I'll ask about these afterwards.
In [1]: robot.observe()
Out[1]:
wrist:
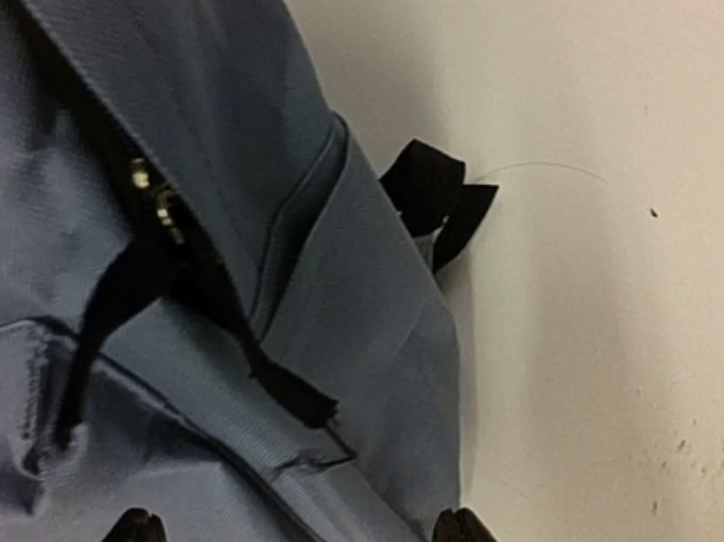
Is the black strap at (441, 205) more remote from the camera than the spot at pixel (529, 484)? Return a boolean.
True
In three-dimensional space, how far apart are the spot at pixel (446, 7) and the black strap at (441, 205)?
18.7 centimetres.
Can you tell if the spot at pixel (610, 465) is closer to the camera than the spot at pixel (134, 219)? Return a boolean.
False
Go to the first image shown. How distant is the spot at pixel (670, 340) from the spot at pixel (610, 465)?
7.3 centimetres.
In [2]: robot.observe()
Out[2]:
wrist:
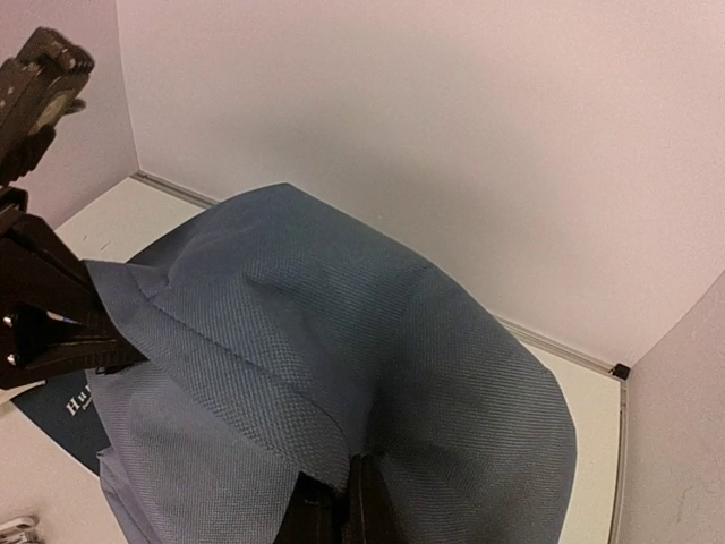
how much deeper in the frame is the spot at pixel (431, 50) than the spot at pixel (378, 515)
36.7 centimetres.
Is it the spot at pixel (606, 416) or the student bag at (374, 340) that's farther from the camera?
The spot at pixel (606, 416).
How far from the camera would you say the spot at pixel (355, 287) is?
13.5 centimetres.
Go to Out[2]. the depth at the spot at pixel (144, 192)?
75.3 centimetres.
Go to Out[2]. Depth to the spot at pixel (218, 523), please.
10.6 centimetres.
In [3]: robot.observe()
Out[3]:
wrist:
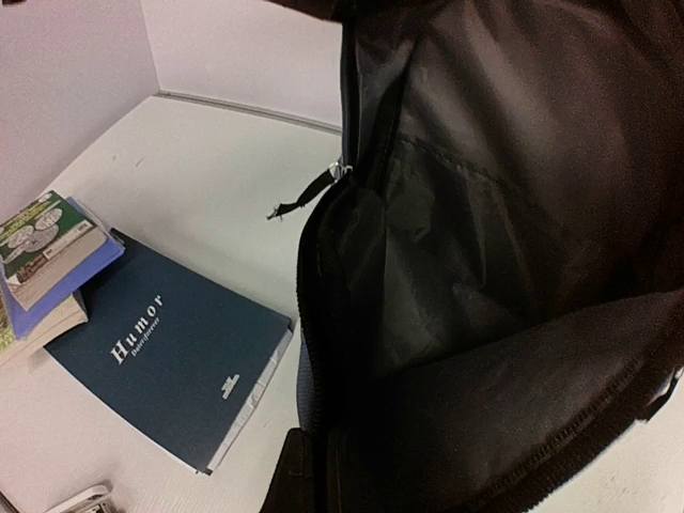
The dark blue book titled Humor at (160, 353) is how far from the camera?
32.9 centimetres.
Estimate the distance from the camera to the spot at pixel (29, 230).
36.8 centimetres.
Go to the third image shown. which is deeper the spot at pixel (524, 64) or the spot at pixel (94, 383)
The spot at pixel (94, 383).
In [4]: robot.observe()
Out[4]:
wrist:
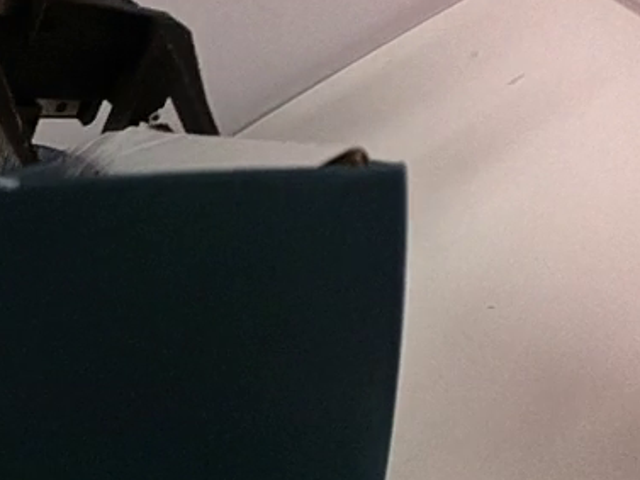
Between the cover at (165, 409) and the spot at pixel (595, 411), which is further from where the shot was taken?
The spot at pixel (595, 411).
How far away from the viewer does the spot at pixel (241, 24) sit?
60.2 centimetres.
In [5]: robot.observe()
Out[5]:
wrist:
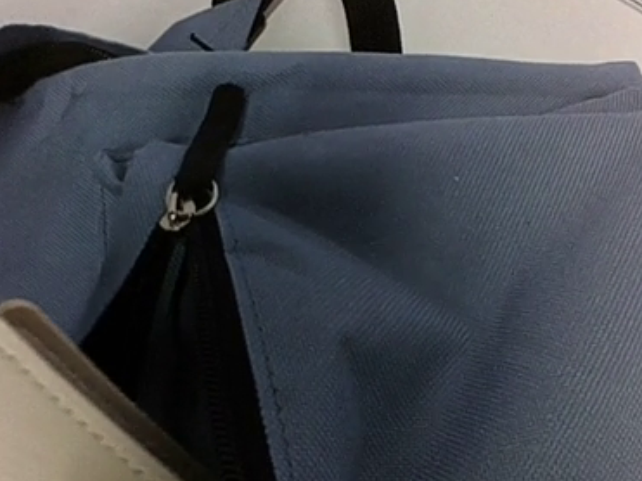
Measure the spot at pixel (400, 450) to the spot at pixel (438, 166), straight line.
7.3 centimetres.
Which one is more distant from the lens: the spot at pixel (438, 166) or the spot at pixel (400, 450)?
The spot at pixel (438, 166).
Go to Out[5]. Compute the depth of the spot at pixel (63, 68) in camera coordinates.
19.0 centimetres.
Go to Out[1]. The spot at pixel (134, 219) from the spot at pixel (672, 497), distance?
28.0 centimetres.
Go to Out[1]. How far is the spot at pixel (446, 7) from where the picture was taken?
44.2 centimetres.
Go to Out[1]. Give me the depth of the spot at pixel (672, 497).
26.2 centimetres.
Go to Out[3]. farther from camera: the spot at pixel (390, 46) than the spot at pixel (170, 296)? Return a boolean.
False
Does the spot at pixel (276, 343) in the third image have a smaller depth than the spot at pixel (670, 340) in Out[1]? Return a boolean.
False
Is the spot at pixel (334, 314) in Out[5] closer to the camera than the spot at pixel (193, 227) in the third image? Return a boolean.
True
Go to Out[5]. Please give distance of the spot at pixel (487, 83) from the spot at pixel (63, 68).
14.2 centimetres.
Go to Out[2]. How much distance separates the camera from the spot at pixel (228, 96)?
60.2 centimetres.
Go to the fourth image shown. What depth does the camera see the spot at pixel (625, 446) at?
36.4 centimetres.
